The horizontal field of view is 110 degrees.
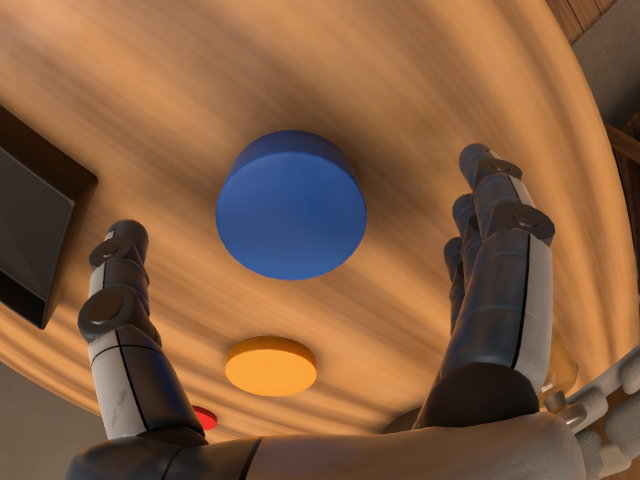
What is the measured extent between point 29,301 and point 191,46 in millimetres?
225

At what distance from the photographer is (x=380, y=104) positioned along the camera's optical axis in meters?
0.142

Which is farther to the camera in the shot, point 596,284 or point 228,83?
point 596,284

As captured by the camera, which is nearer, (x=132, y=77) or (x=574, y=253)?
(x=132, y=77)

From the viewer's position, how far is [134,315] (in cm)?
8.3

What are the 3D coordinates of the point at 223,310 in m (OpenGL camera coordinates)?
(-0.065, -0.047, -0.214)

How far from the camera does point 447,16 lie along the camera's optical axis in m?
0.117

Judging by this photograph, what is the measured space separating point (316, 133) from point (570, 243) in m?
0.203

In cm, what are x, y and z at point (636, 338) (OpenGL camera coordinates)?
(48.8, -15.2, -33.2)

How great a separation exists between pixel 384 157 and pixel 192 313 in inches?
6.33

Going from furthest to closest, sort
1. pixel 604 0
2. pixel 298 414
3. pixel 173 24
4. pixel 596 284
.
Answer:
pixel 604 0 > pixel 298 414 > pixel 596 284 > pixel 173 24

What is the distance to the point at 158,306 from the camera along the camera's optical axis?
0.210 metres

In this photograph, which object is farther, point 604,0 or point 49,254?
point 604,0

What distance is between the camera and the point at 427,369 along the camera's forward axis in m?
0.278

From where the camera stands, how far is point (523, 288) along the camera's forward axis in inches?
2.09

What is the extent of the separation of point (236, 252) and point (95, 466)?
0.120 m

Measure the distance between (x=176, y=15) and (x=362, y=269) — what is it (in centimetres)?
16.9

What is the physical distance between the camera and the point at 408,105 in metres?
0.143

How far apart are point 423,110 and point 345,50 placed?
0.152 ft

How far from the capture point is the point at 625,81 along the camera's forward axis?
2.627ft

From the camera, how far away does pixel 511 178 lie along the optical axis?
9.1cm

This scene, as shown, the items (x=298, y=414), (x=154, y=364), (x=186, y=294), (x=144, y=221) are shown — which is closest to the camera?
(x=154, y=364)

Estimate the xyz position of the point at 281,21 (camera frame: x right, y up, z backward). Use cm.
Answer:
(-1.6, 9.1, -11.8)
